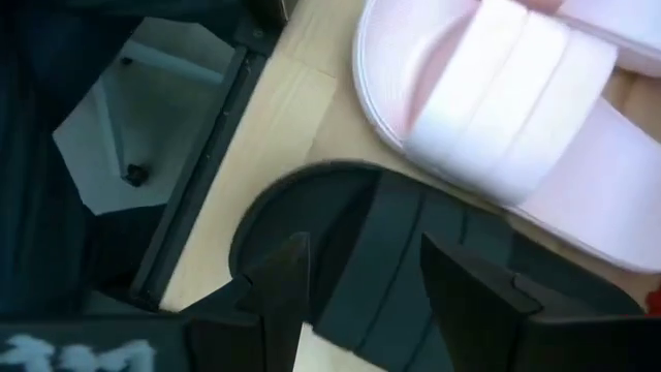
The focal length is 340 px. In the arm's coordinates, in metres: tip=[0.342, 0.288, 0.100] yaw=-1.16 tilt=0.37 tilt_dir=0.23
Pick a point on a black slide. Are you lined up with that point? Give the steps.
Black slide: pixel (366, 210)
Spot straight below the gripper: (344, 224)
Error right in the image ≈ 0.011 m
Error up in the image ≈ 0.007 m
Image right, in the arm's axes = (cos(yaw), sin(yaw)) = (cos(-1.16), sin(-1.16)) = (0.399, -0.917)
Image up, in the arm's axes = (-sin(yaw), cos(yaw)) = (0.917, 0.399)
Move = error right · image right + error up · image up = 0.011 · (0.399, -0.917) + 0.007 · (0.917, 0.399) = (0.011, -0.007) m
Target = tip + move = (0.342, 0.288) + (0.011, -0.007) = (0.353, 0.281) m
Distance to move = √(0.011² + (-0.007)²) = 0.013 m
Lined up (within 0.02 m)? 0.013 < 0.02, so yes
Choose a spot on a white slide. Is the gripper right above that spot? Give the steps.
White slide: pixel (482, 72)
Spot straight below the gripper: (344, 224)
Error right in the image ≈ 0.067 m
Error up in the image ≈ 0.074 m
Image right, in the arm's axes = (cos(yaw), sin(yaw)) = (cos(-1.16), sin(-1.16)) = (0.399, -0.917)
Image up, in the arm's axes = (-sin(yaw), cos(yaw)) = (0.917, 0.399)
Move = error right · image right + error up · image up = 0.067 · (0.399, -0.917) + 0.074 · (0.917, 0.399) = (0.095, -0.032) m
Target = tip + move = (0.342, 0.288) + (0.095, -0.032) = (0.437, 0.256) m
Distance to move = √(0.095² + (-0.032)²) = 0.100 m
Lined up (within 0.02 m)? 0.100 ≥ 0.02, so no
